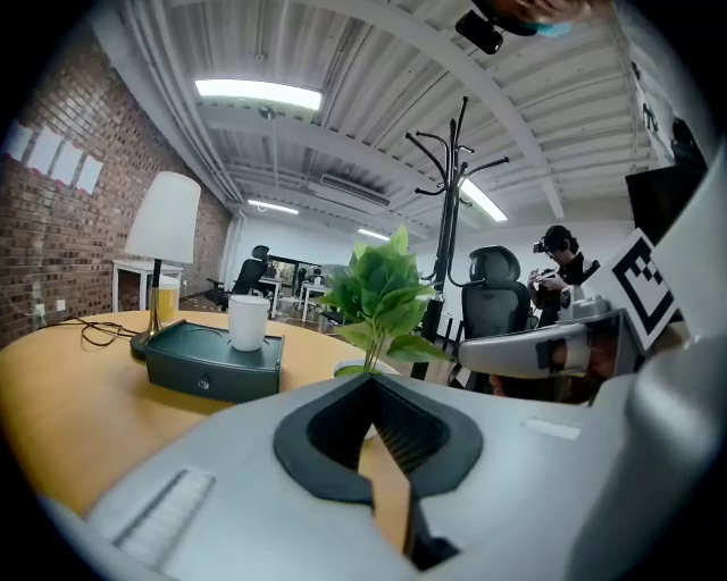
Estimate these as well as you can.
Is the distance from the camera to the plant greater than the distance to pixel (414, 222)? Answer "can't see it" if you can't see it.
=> nope
